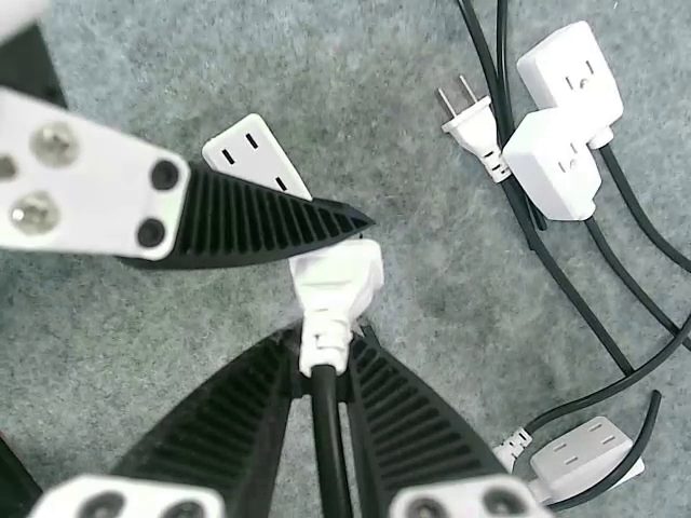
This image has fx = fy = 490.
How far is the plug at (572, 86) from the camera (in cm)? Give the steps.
Real size ≈ 5.6 cm
Edge pixels: (548, 38), (602, 145)
Size in the image = √((602 - 548)² + (145 - 38)²) = 120 px
Distance = focal length · real size / size in the image = 490 · 5.6 / 120 = 22.9 cm
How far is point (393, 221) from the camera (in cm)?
24.2
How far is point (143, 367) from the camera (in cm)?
23.7
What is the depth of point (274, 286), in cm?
24.0
